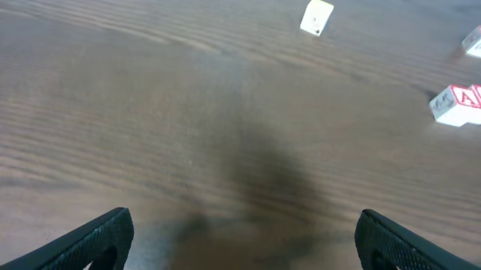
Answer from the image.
the block near [316, 10] L-R distance from jaws = right by 0.10 m
the block near [316, 10] vert. offset from the tool axis, wrist cam = up by 0.08 m
fingertips to the block near [316, 10] along approach axis = 0.28 m
